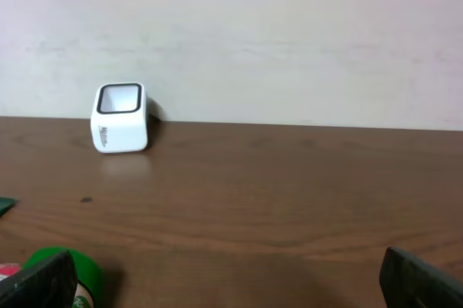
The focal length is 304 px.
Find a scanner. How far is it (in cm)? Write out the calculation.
Location: (121, 116)
Endpoints: (90, 119), (147, 116)
Size in pixels = √((147 - 90)² + (119 - 116)²) = 57 px
Actual size ≈ 8.9 cm
Depth = focal length × actual size / size in pixels = 304 × 8.9 / 57 = 47.5 cm
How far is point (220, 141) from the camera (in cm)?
54.8
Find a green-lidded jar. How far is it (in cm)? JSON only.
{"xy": [89, 272], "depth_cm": 23.8}
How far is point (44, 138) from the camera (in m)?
0.565
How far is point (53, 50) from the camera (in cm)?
57.7
